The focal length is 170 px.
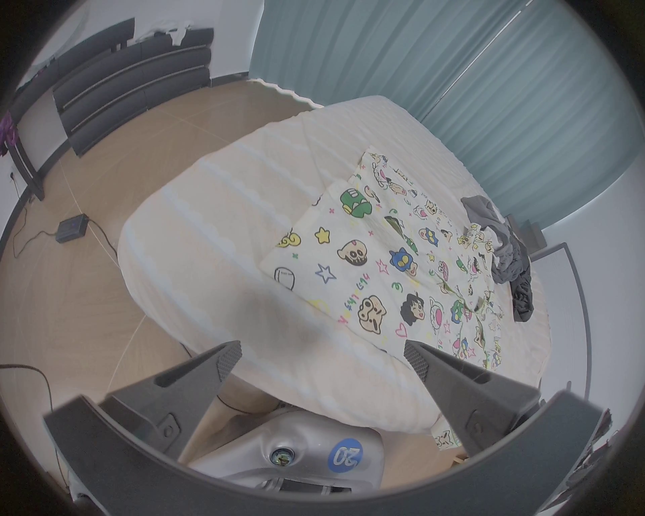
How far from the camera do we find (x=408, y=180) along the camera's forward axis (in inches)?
16.46

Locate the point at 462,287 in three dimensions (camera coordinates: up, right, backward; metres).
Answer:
(-0.067, 0.325, -0.333)

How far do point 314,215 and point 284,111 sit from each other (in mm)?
1432

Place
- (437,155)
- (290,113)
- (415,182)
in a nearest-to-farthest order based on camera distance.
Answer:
(415,182), (437,155), (290,113)

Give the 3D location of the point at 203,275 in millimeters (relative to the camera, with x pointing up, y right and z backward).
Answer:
(-19, -130, -168)

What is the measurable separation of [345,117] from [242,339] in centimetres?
62.3

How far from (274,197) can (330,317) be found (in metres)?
0.180

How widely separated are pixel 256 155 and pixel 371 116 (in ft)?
1.904

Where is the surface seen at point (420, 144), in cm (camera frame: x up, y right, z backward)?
(51.2, 44.7, -63.6)

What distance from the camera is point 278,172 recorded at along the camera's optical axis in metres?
0.261

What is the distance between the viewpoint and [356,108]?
0.545 metres

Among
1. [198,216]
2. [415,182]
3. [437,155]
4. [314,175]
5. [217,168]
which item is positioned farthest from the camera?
[437,155]

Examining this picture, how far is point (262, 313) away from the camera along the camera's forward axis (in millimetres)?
177

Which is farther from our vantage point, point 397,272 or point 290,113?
point 290,113

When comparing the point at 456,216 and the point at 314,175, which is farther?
the point at 456,216

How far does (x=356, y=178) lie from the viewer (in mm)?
313

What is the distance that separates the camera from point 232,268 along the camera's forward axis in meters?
0.181

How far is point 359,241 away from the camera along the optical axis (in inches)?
9.83

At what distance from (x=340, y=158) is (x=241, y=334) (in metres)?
0.364

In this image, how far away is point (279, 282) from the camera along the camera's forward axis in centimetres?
19.4

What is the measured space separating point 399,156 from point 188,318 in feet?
2.062

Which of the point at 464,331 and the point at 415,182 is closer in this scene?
the point at 464,331

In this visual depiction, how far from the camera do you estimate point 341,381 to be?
18.2cm
